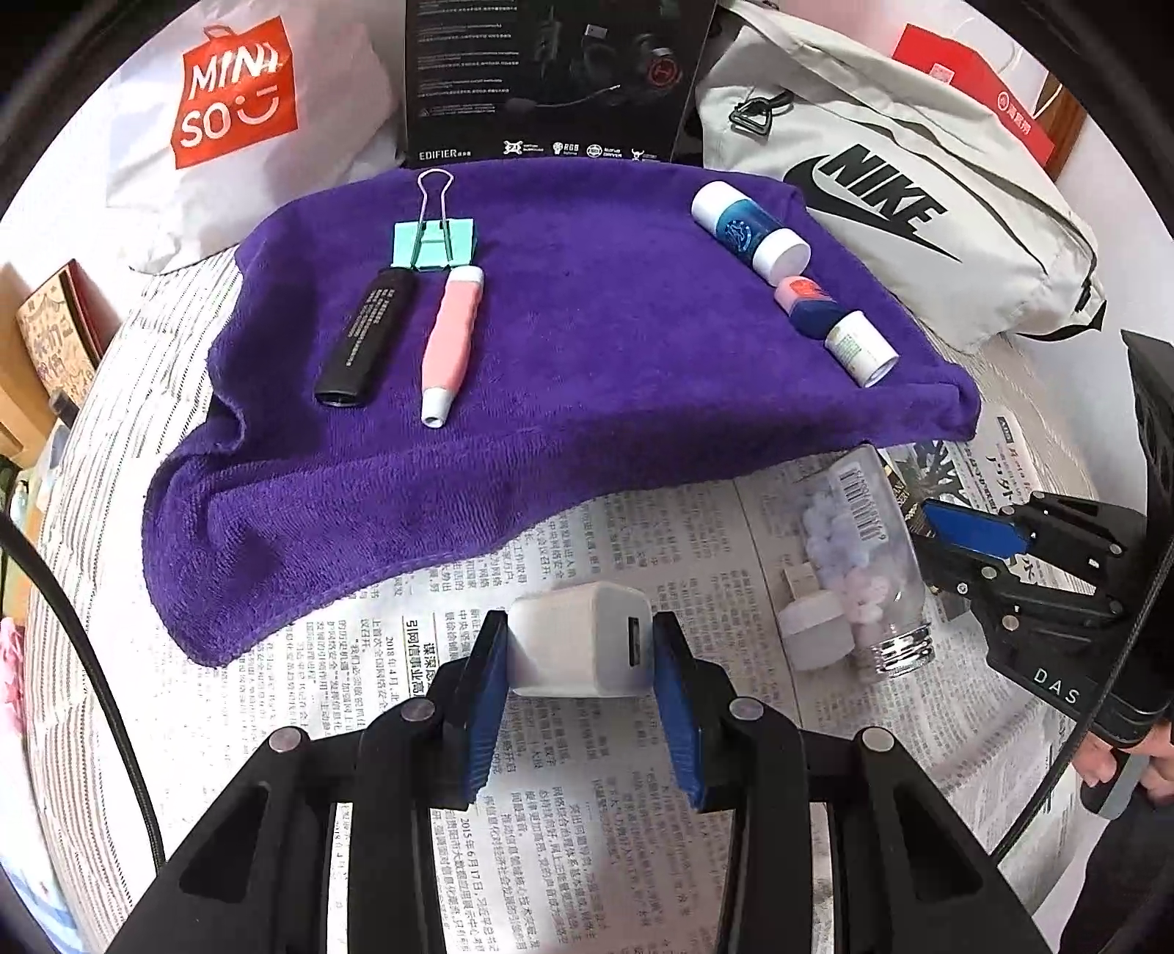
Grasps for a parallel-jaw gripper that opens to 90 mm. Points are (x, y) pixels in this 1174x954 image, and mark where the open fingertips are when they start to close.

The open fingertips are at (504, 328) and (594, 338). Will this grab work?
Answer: No

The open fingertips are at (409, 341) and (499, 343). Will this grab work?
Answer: Yes

